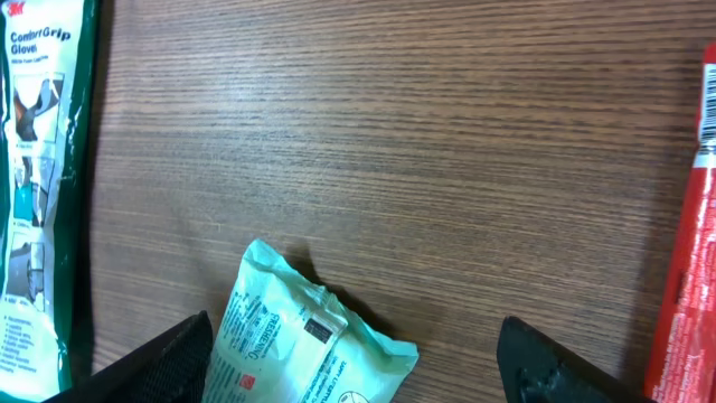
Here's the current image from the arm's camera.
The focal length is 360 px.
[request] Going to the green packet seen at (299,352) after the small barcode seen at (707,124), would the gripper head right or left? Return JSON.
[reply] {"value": "left"}
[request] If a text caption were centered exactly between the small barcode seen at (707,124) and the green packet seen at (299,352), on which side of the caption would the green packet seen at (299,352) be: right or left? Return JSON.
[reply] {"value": "left"}
